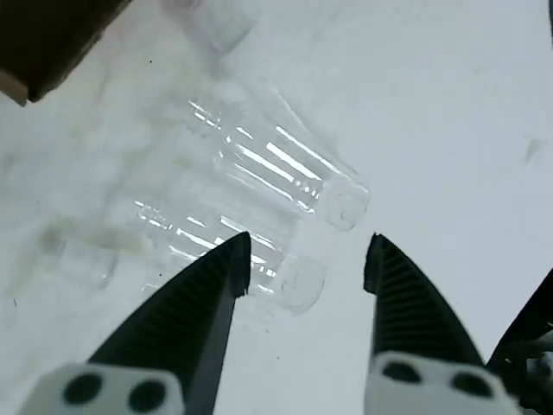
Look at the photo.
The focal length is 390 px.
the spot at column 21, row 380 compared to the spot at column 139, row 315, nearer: the spot at column 139, row 315
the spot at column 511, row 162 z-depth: 400 mm
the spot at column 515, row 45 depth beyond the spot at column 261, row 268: 107 mm
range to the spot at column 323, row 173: 263 mm
